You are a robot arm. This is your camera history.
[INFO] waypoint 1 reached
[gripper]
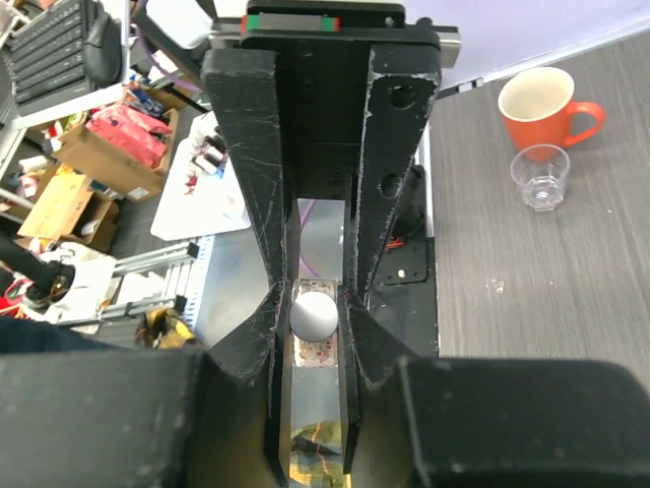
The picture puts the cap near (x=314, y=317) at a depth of 4.7 in.
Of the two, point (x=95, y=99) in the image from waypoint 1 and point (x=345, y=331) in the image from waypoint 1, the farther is point (x=95, y=99) in the image from waypoint 1.
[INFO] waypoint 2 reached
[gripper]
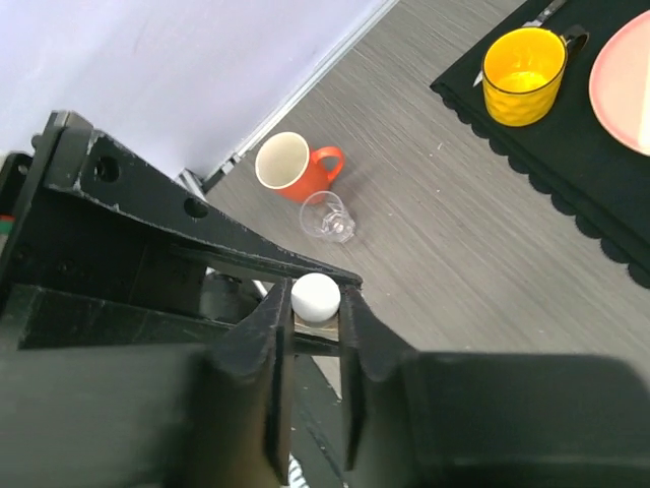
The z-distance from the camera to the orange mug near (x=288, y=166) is 22.4 in.
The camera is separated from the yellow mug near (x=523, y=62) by 19.5 in.
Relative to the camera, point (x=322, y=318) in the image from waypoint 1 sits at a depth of 4.7 in.
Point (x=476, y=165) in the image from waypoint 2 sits 21.0 in from the camera.
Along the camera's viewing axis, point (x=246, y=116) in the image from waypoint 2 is 28.6 in out.
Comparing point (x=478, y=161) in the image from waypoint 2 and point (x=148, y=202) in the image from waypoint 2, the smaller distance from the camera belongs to point (x=148, y=202) in the image from waypoint 2.
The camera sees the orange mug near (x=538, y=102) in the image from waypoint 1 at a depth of 19.9 in.
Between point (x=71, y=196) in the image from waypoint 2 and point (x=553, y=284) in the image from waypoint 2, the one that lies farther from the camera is point (x=553, y=284) in the image from waypoint 2.
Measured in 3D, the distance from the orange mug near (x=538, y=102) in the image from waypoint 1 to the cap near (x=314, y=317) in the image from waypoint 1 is 20.4 in.
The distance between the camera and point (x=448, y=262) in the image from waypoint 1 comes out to 22.0 in.
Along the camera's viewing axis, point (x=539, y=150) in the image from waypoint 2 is 19.6 in out.
